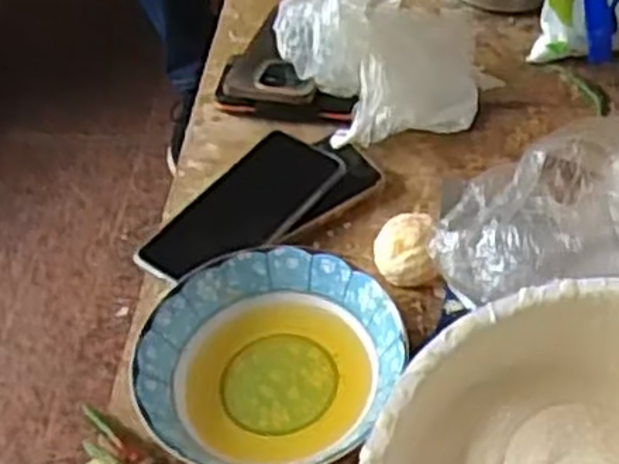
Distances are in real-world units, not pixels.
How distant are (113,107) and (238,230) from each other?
0.931 meters

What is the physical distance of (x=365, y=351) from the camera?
61.1cm

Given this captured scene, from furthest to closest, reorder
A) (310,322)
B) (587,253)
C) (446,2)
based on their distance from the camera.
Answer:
(446,2), (310,322), (587,253)

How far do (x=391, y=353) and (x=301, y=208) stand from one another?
165mm

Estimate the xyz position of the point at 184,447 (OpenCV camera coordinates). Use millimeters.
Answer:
(-73, 130, 554)

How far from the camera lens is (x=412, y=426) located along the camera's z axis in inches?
19.54

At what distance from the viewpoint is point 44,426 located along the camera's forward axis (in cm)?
117.7

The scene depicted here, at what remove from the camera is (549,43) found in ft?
2.600

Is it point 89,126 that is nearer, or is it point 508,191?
point 508,191

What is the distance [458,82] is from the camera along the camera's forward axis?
0.773m

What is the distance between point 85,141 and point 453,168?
88.5 cm

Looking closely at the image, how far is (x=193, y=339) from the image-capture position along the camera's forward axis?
2.067 ft

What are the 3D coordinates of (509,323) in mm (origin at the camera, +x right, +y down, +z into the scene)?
(121, 55, 527)

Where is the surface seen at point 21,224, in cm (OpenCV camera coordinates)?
(-41.4, -0.9, 140.2)

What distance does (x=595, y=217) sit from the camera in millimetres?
646

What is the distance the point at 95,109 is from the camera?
5.142 ft

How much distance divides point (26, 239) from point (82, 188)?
0.112 meters

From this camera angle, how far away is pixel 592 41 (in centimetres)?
73.0

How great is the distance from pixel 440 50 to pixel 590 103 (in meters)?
0.141

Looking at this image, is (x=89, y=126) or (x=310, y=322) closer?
(x=310, y=322)

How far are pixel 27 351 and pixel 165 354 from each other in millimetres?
692

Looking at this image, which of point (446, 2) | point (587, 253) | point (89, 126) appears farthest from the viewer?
point (89, 126)
